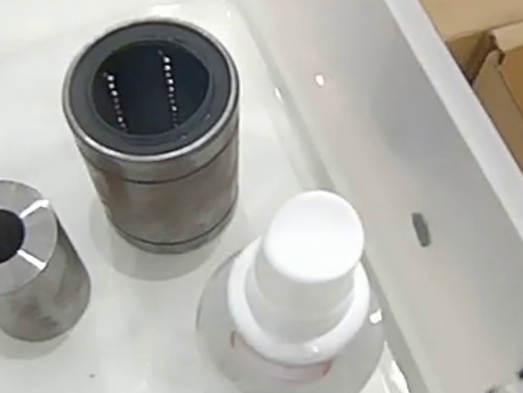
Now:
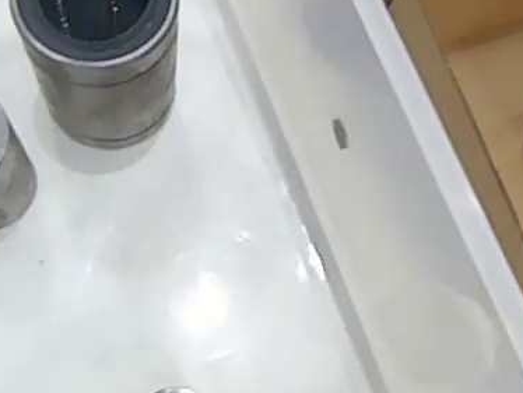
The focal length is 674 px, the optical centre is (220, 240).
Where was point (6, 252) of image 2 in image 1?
[55, 365]
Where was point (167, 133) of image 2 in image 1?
[229, 236]
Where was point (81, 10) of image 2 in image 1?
[138, 107]
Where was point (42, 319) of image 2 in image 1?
out of view
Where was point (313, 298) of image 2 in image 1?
out of view
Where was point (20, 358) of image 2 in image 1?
out of view
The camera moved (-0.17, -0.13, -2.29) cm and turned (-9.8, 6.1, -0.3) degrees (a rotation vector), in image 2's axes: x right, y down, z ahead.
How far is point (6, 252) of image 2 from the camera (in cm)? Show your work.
In image 1: (55, 365)
Lens distortion: small
With the camera's turn undone = (55, 365) rotated by (9.8, -6.1, 0.3) degrees = (-20, 249)
Disparity in x = -20 - 6 = -26 px
Pixels from centre = -20 - 220 = -240 px
Depth = (focal length · move right - pixels from centre · move ahead) / disparity = (674 · (-0.17) - (-240) · (-2.29)) / (-26) = (-114.58 - 549.6) / (-26) = -664.18 / (-26) = 25.5 cm
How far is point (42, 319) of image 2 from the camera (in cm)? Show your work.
In image 1: out of view, so can't triangulate
Depth ≈ 25.3 cm
